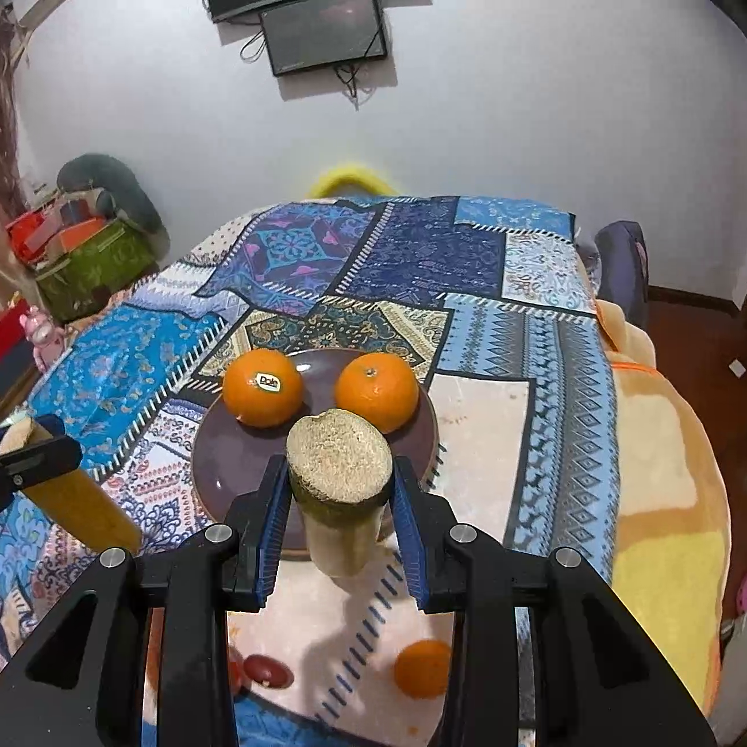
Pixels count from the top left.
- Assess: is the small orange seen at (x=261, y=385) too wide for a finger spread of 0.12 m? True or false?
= False.
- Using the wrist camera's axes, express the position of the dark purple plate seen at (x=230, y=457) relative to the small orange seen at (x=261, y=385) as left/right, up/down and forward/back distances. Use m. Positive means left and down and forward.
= (0.030, 0.059, 0.011)
